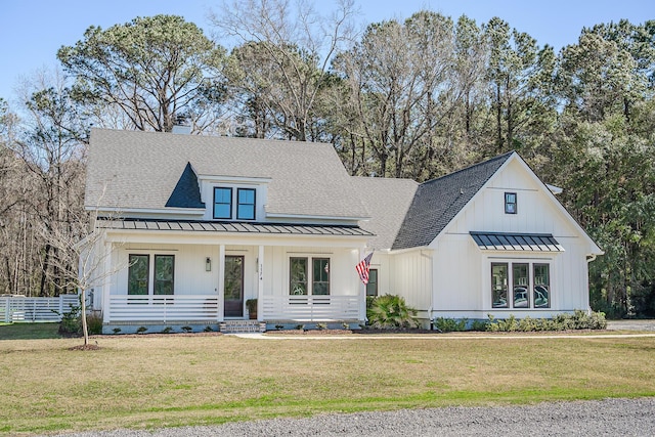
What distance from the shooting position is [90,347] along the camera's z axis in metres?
16.1

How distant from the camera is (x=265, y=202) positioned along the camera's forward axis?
24.0m

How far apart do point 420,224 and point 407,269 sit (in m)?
1.80

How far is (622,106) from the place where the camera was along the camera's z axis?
133 ft

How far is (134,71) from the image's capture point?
122 feet

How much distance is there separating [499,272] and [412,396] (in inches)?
543

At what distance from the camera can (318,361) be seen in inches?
569

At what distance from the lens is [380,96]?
41.0m

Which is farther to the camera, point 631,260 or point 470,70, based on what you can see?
point 470,70

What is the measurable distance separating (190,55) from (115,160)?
49.9 ft

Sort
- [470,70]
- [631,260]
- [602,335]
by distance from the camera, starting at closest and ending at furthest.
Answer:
[602,335] → [631,260] → [470,70]

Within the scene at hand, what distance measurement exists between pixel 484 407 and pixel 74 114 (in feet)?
110

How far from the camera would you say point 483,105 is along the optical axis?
4312 cm

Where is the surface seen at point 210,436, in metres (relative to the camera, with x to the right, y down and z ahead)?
(-1.44, 2.67, 8.25)

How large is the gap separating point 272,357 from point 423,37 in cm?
2977

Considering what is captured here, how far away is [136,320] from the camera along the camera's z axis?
2081 cm

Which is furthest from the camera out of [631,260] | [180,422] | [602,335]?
[631,260]

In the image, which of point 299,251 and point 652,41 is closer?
point 299,251

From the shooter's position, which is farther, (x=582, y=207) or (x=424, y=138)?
(x=424, y=138)

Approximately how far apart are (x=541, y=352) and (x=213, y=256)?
11449 millimetres

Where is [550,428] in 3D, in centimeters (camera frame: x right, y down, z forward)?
(296, 279, 896)

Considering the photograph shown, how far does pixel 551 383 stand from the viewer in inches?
481

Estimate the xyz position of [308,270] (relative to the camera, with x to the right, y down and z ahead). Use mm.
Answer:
(-671, 1851, 23859)
